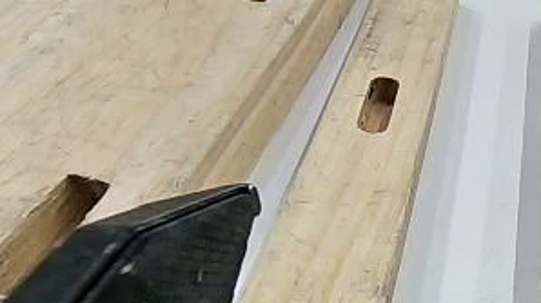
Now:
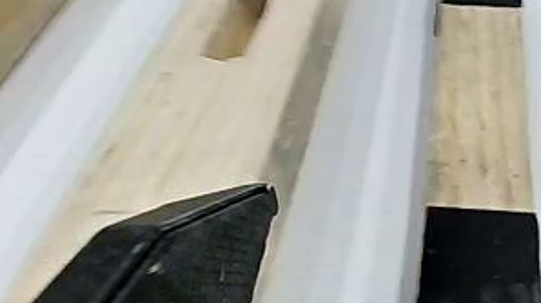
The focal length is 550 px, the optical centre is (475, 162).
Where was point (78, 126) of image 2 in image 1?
[482, 212]
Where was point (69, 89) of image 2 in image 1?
[462, 183]
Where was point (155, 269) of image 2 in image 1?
on the gripper
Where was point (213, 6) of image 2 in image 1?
out of view
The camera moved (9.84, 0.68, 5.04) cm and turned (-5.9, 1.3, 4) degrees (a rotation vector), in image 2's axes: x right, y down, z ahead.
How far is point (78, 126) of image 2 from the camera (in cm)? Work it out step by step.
Match in image 1: (482, 212)
Lens distortion: small
With the camera's turn undone = (482, 212) rotated by (5.9, -1.3, -4) degrees = (471, 155)
Shift in x = 471 − 78 = 393 px
Pixels from centre = 471 − 475 = -4 px
Depth = (focal length × move right − pixels from centre × move ahead) ÷ shift = (550 × 9.84 − (-4) × 5.04) ÷ 393 = (5412 − (-20.16)) ÷ 393 = 5432.16 ÷ 393 = 13.8 cm
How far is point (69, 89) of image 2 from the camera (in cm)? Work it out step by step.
Match in image 1: (462, 183)
Lens distortion: small
With the camera's turn undone = (462, 183) rotated by (5.9, -1.3, -4) degrees = (449, 128)
Shift in x = 449 − 69 = 380 px
Pixels from centre = 449 − 475 = -26 px
Depth = (focal length × move right − pixels from centre × move ahead) ÷ shift = (550 × 9.84 − (-26) × 5.04) ÷ 380 = (5412 − (-131.04)) ÷ 380 = 5543.04 ÷ 380 = 14.6 cm
